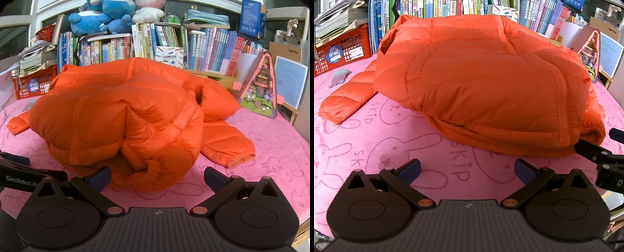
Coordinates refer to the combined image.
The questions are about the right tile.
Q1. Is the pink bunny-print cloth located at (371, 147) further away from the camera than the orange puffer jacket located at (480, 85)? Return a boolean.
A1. True

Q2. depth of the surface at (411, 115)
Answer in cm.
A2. 20.6 cm.

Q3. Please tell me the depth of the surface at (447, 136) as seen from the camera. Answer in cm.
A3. 17.5 cm.

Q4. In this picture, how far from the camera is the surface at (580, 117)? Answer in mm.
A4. 114 mm.

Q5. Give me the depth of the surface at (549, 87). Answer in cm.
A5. 11.3 cm.

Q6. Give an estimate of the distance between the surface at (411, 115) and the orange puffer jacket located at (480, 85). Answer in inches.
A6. 5.2 in.

